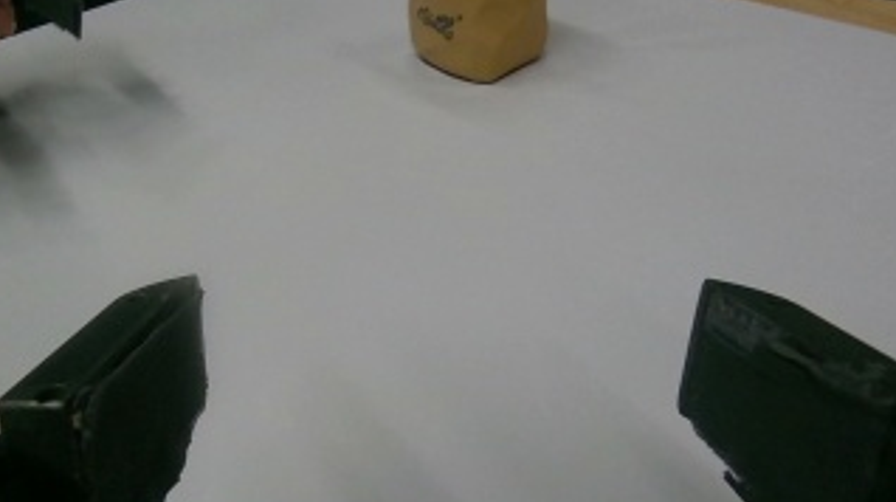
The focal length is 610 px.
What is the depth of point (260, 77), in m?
0.402
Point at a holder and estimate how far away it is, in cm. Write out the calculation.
Location: (480, 12)
Endpoints: (409, 15), (545, 15)
Apparent size = 545 - 409 = 136 px
Actual size ≈ 7.8 cm
Distance from the camera = focal length * actual size / apparent size = 610 * 7.8 / 136 = 35.0 cm
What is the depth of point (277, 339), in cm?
24.1
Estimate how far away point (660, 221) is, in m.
0.259
